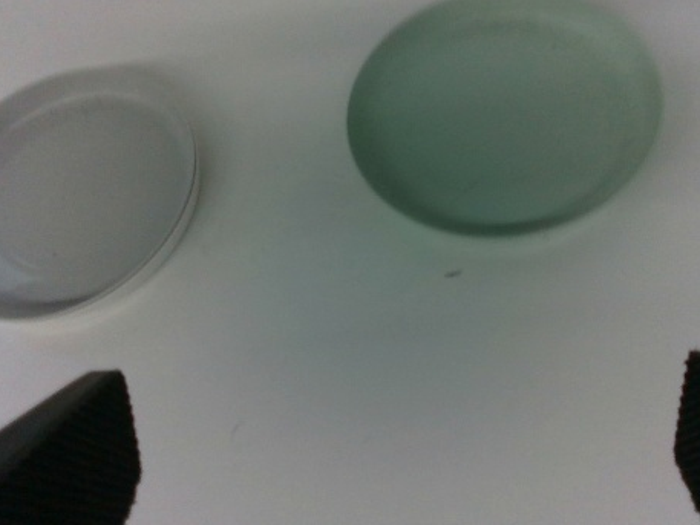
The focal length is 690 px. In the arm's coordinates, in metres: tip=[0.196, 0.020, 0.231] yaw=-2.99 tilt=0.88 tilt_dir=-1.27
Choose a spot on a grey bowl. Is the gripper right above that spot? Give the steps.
Grey bowl: pixel (62, 204)
Where the gripper would land: below the picture
Gap right in the picture: about -0.262 m
Gap up in the picture: about 0.221 m
Picture right, in the arm's axes = (cos(yaw), sin(yaw)) = (cos(-2.99), sin(-2.99)) = (-0.989, -0.151)
Picture up, in the arm's axes = (-sin(yaw), cos(yaw)) = (0.151, -0.989)
Move = gap right * picture right + gap up * picture up = -0.262 * (-0.989, -0.151) + 0.221 * (0.151, -0.989) = (0.292, -0.179) m
New position = tip + move = (0.196, 0.020) + (0.292, -0.179) = (0.488, -0.159) m
Distance to move = sqrt(0.292^2 + (-0.179)^2) = 0.342 m
Lined up (within 0.02 m)? 0.342 >= 0.02, so no
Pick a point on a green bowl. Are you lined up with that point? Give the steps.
Green bowl: pixel (506, 110)
Where the gripper would land: below the picture
Gap right in the picture: about 0.033 m
Gap up in the picture: about 0.260 m
Picture right, in the arm's axes = (cos(yaw), sin(yaw)) = (cos(-2.99), sin(-2.99)) = (-0.989, -0.151)
Picture up, in the arm's axes = (-sin(yaw), cos(yaw)) = (0.151, -0.989)
Move = gap right * picture right + gap up * picture up = 0.033 * (-0.989, -0.151) + 0.260 * (0.151, -0.989) = (0.007, -0.262) m
New position = tip + move = (0.196, 0.020) + (0.007, -0.262) = (0.203, -0.242) m
Distance to move = sqrt(0.007^2 + (-0.262)^2) = 0.262 m
Lined up (within 0.02 m)? 0.262 >= 0.02, so no
